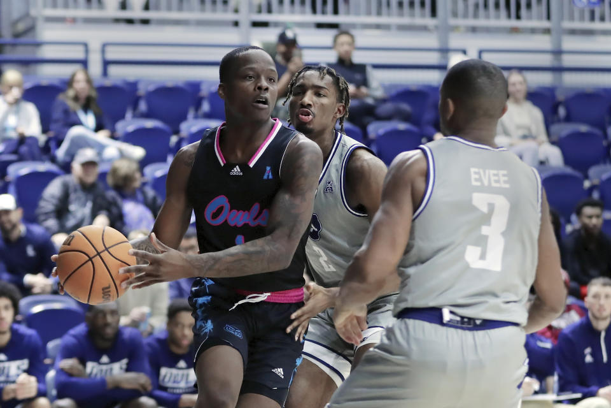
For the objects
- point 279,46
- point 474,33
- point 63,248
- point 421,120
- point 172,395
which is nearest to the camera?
point 63,248

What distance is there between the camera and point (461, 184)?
577 centimetres

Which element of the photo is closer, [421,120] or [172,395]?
[172,395]

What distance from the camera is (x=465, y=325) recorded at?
5691mm

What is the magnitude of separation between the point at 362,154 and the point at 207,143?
0.91m

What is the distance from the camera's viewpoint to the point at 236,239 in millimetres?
7258

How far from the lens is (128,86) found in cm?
2348

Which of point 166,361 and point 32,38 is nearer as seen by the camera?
point 166,361

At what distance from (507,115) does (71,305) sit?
8.43 m

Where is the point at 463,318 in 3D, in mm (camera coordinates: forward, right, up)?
(5707, 541, -391)

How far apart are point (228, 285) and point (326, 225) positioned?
42.2 inches

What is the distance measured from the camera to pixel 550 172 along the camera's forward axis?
1955 cm

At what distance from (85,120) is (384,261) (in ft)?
46.9

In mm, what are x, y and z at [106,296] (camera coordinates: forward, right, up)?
(6906, -823, -381)

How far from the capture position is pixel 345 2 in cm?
2752

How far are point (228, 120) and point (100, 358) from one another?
6293 mm

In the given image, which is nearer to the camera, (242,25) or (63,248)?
(63,248)

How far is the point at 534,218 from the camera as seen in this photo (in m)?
5.97

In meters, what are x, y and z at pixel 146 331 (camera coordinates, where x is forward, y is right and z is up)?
(15.03, -1.44, -1.15)

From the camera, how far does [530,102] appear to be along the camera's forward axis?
75.6 feet

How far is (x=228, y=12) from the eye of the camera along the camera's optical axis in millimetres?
26812

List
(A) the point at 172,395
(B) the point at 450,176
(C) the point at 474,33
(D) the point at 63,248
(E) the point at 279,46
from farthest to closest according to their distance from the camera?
(C) the point at 474,33 → (E) the point at 279,46 → (A) the point at 172,395 → (D) the point at 63,248 → (B) the point at 450,176

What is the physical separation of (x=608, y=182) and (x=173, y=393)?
837 cm
